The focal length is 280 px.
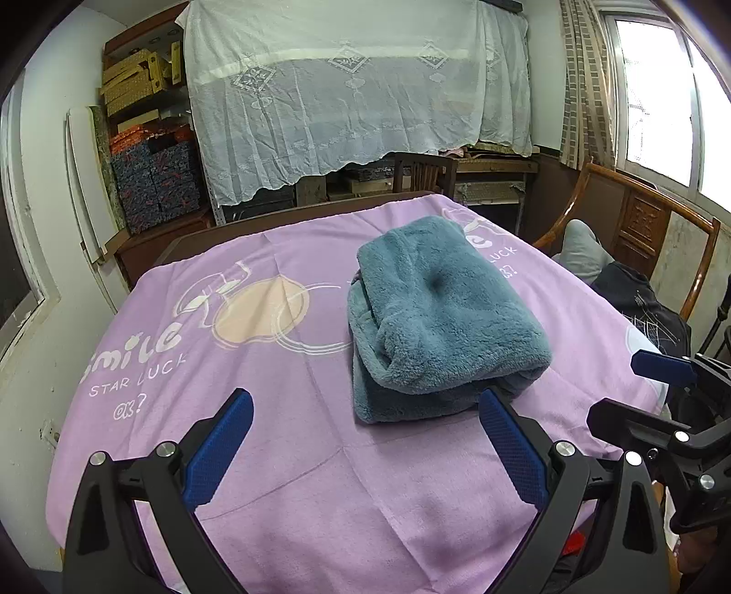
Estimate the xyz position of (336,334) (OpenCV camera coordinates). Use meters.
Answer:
(-0.036, 0.031, 0.335)

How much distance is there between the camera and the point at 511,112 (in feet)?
3.702

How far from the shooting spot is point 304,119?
1.021 m

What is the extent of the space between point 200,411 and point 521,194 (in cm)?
185.8

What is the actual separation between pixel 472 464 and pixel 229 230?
0.773 meters

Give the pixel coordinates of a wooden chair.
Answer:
(640, 220)

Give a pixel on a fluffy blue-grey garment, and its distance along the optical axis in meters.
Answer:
(439, 320), 0.218 meters

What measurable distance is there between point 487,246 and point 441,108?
3.560 ft

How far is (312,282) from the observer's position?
0.437m

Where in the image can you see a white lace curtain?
[357,92]

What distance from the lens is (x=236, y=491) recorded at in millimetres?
176

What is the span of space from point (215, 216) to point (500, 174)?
160.3cm

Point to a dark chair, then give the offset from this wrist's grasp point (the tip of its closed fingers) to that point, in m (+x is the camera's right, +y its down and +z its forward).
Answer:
[425,172], offset (0.254, -0.631, 0.966)

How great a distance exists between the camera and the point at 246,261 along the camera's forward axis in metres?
0.514

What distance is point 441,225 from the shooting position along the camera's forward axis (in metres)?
0.322

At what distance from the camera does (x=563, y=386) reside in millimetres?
236

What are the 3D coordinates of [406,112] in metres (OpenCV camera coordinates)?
(0.193, -0.959, 1.114)

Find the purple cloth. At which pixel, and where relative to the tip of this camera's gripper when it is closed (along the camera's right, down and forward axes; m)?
[274,457], offset (-0.079, 0.092, 0.076)

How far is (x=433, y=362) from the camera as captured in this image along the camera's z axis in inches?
7.12

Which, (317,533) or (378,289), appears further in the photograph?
(378,289)

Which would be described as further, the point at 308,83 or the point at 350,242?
the point at 308,83

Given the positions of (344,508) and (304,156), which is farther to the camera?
(304,156)
